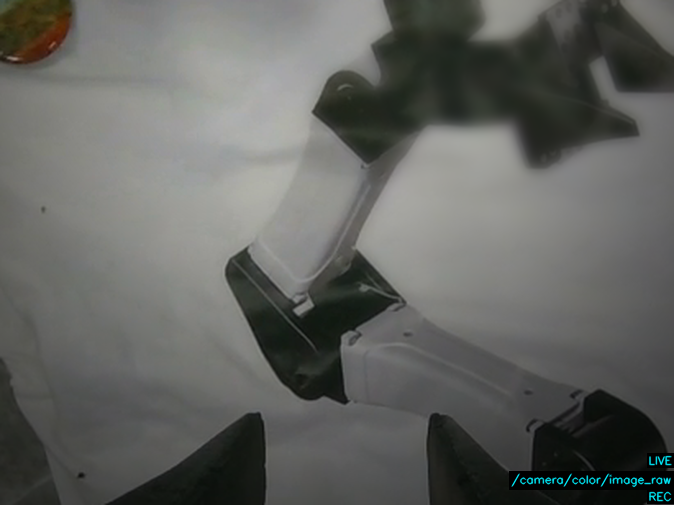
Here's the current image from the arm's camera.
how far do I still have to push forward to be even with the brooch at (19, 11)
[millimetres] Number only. 196
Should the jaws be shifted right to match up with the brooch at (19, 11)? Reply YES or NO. NO
